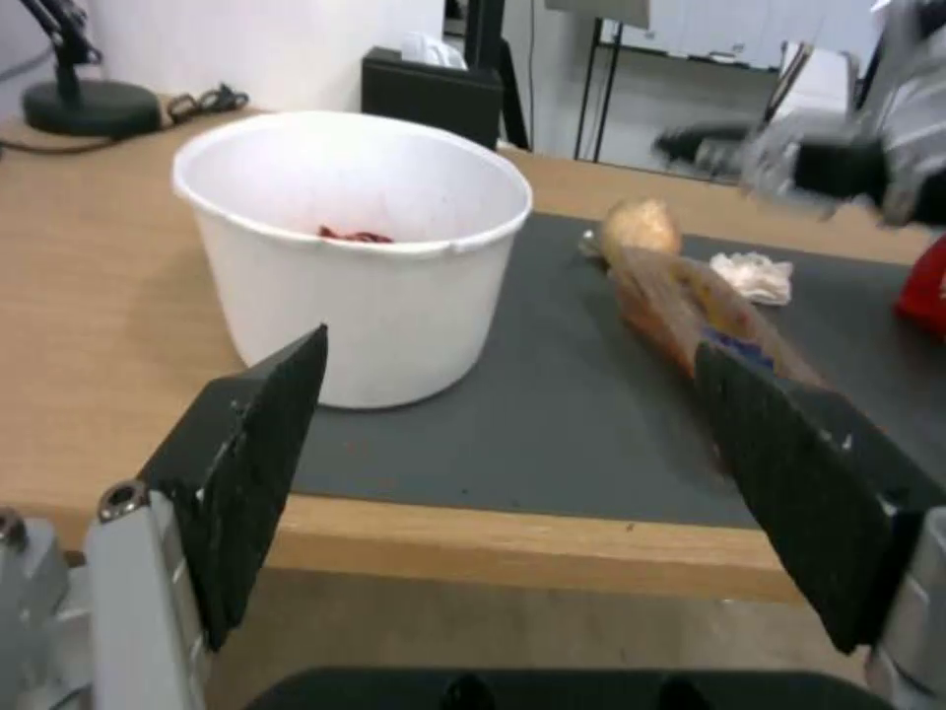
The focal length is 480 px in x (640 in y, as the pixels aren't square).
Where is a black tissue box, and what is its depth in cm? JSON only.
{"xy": [451, 100], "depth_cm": 69.1}
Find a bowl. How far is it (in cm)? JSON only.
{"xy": [405, 307], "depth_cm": 27.1}
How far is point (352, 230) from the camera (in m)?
0.437
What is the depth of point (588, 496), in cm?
29.1
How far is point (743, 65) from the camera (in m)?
2.776
